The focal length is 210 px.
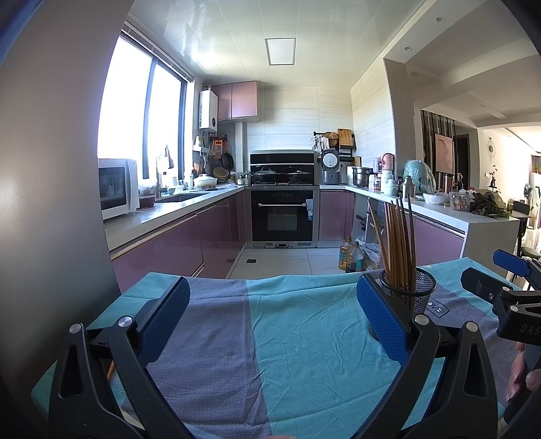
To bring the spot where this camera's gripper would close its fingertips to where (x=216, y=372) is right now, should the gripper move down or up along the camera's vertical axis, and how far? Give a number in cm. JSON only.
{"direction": "down", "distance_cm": 16.2}

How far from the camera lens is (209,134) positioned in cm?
244.1

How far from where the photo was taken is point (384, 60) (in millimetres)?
1355

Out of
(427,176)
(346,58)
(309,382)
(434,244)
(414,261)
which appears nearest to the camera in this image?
(309,382)

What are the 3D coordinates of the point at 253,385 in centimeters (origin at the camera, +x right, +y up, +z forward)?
(-2.3, -20.1, 18.8)

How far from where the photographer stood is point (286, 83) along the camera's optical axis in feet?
7.901

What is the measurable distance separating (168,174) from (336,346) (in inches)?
65.71

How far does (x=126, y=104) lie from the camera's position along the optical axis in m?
1.085

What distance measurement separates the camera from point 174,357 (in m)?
0.218

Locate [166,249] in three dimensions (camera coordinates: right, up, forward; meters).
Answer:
(-0.456, -0.138, 0.810)

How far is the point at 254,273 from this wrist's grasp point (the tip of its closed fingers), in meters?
1.842

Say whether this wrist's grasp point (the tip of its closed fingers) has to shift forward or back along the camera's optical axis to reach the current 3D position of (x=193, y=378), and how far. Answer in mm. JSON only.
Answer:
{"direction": "forward", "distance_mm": 56}

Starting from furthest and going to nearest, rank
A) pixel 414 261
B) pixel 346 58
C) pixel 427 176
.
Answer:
pixel 346 58 > pixel 427 176 > pixel 414 261

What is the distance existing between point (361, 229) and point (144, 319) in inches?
82.04

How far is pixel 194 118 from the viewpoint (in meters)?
2.081

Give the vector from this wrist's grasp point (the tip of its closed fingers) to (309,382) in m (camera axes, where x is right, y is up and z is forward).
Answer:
(0.045, -0.162, 0.057)

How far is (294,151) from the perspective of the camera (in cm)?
265.4

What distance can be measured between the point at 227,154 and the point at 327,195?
1444 millimetres

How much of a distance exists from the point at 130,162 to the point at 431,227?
1.397 metres

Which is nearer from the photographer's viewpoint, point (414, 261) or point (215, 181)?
point (414, 261)

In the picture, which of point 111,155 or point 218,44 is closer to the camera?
point 111,155

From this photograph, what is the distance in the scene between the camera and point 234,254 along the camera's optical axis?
2.039 metres

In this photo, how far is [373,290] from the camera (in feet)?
0.288

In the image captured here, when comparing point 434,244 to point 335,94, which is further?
point 335,94

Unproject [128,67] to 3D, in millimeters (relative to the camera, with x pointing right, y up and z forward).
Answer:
(-1078, 1134, 960)

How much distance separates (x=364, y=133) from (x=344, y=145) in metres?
0.397

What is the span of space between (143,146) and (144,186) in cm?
44.9
